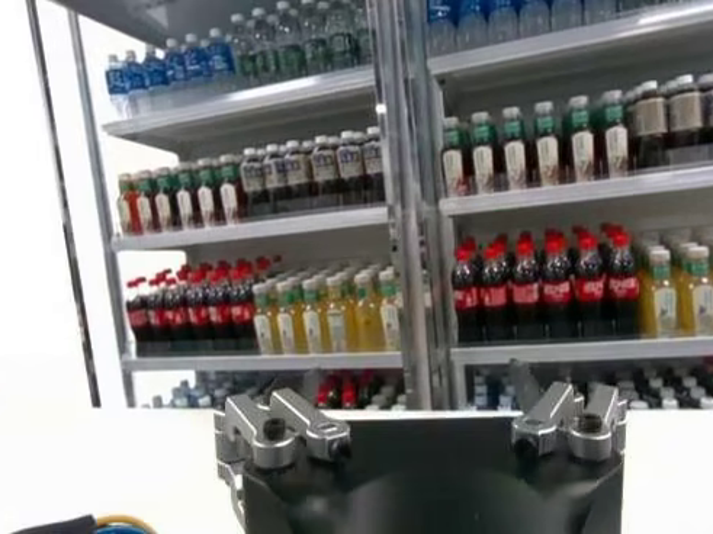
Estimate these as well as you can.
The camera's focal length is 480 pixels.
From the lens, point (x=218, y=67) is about 1.349 m away.
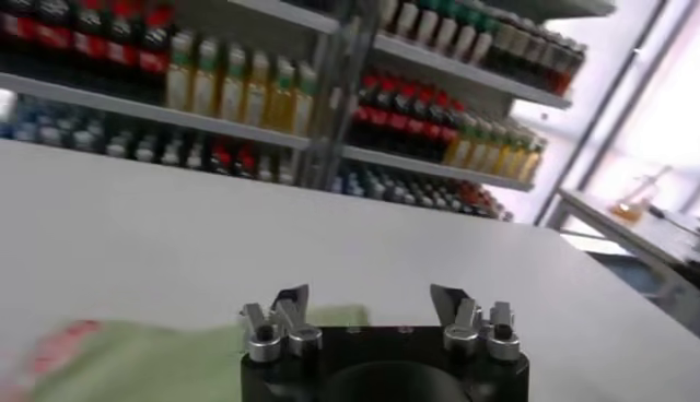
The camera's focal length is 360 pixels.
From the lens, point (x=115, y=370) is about 0.268 m away.
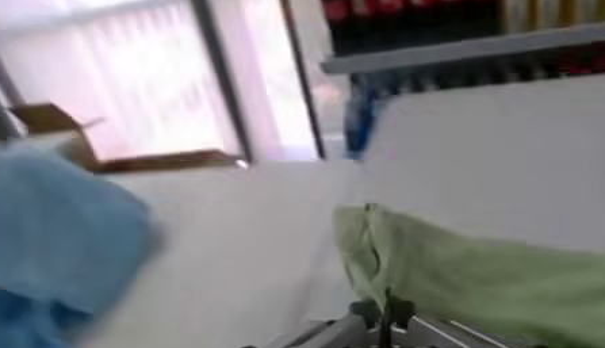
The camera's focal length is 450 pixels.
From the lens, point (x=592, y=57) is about 1.057 m away.
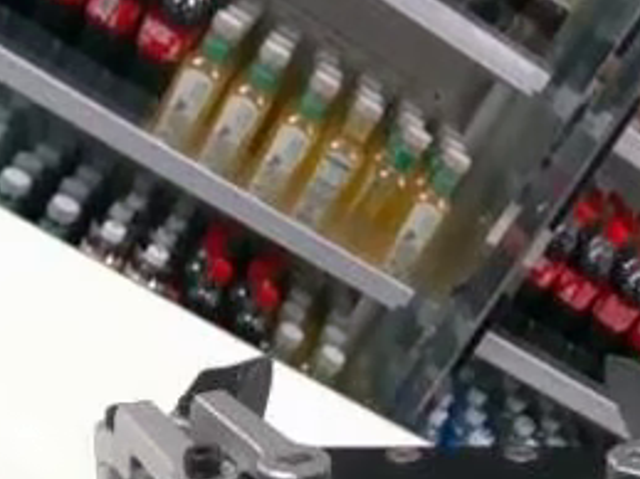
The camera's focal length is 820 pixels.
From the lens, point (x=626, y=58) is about 0.958 m away.
